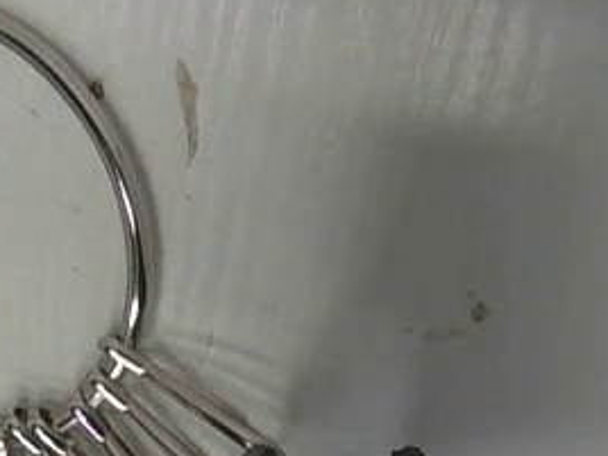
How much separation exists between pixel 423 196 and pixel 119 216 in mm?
53

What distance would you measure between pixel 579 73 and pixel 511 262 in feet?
0.096

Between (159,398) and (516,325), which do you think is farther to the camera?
(159,398)

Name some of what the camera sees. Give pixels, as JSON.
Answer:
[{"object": "keyring", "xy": [141, 230]}]

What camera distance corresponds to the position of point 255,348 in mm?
154

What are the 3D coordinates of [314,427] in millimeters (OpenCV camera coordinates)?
(2, 36, 154)

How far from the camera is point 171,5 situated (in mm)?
145

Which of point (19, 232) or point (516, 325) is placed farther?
point (19, 232)

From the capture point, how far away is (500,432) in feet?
0.472

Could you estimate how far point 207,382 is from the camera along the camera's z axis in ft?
0.520

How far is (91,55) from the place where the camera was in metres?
0.151

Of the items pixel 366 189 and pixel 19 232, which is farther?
pixel 19 232

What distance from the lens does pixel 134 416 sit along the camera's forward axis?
0.165m

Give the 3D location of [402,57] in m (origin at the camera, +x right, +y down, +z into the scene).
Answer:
(0.015, -0.025, 0.136)

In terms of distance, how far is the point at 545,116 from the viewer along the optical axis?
0.132m

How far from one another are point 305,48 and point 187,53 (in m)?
0.020

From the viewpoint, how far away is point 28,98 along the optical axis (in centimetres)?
15.7
